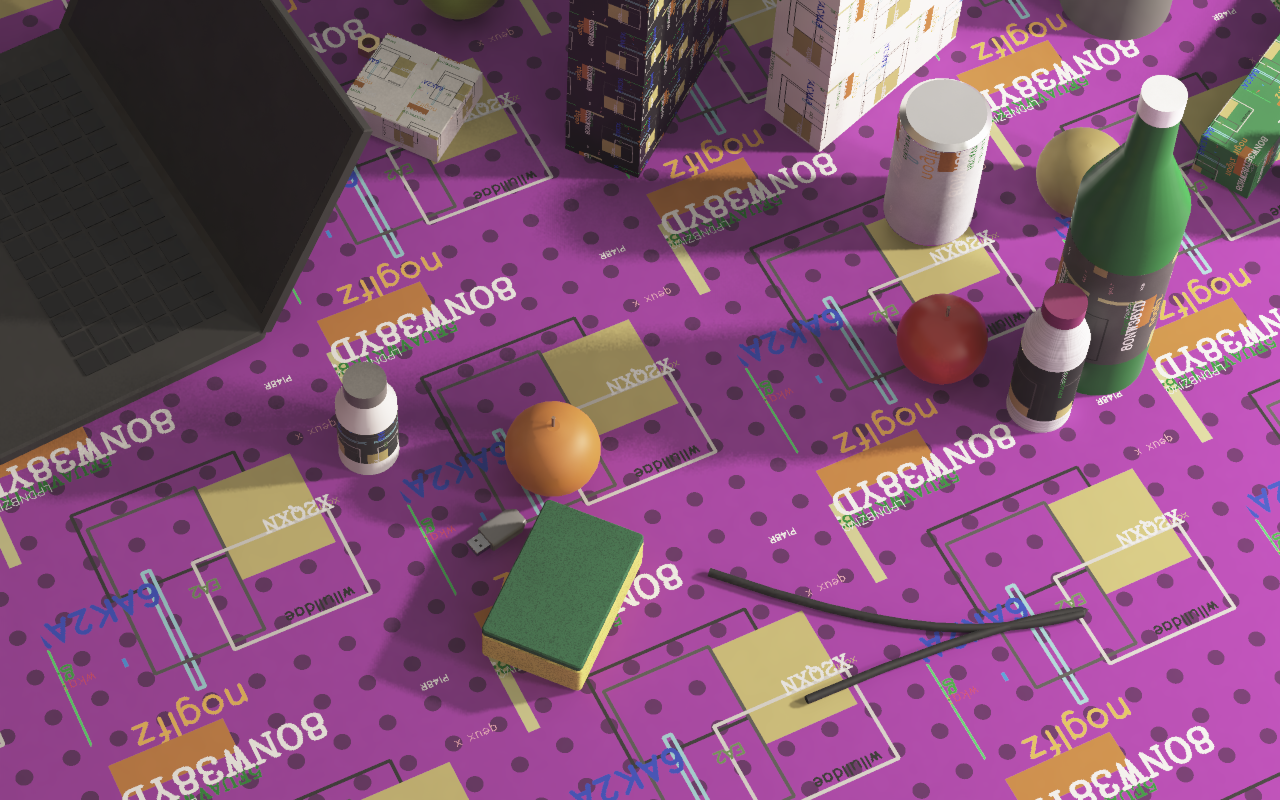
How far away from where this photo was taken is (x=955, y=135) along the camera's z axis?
7.473 ft

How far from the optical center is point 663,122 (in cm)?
240.4

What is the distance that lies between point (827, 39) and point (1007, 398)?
0.941ft

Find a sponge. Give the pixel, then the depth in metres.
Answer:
[562, 595], 2.166 metres

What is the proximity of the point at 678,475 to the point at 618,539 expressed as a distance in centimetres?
9.1

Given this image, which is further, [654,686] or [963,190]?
[963,190]

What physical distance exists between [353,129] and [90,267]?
25.7cm

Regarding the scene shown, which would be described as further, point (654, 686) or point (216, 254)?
point (216, 254)

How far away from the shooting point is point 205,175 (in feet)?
7.623

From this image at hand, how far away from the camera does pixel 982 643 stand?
219.8cm

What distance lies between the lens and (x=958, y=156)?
7.481 feet

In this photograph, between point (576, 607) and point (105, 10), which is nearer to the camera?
point (576, 607)

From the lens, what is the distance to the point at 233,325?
2.301 meters

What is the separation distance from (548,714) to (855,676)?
20.8 cm

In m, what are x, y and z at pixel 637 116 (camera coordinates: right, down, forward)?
(-0.002, -0.205, 2.337)

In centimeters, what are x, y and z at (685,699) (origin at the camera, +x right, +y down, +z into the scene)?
(3.0, 20.1, 216.7)

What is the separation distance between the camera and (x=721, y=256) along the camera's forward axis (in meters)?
2.363

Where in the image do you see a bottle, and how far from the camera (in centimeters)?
(1050, 360), 221.5 centimeters

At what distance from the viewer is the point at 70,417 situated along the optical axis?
2.254 meters
